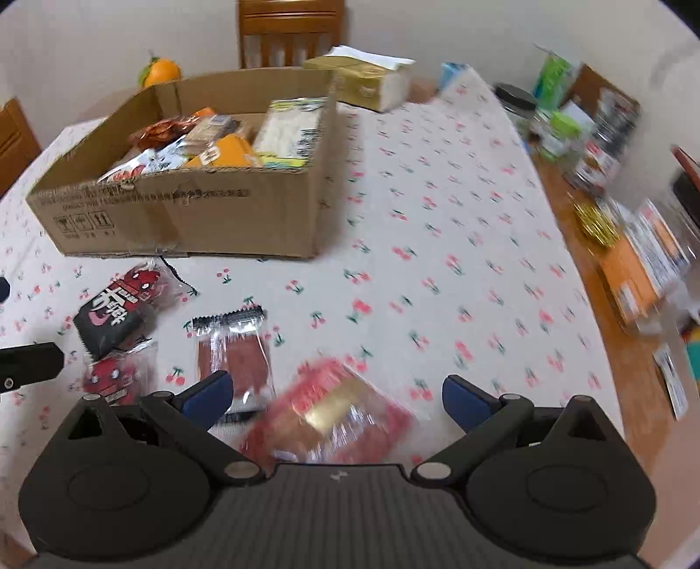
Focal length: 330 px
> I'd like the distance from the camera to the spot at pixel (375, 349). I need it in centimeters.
20.1 centimeters.
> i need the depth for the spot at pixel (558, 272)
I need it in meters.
0.249 meters.
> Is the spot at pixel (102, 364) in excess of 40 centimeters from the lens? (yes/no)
No.
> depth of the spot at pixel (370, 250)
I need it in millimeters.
246 millimeters.
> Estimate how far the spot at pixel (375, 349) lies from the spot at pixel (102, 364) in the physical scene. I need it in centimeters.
17.7 centimeters.
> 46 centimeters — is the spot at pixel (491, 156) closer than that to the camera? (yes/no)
Yes.
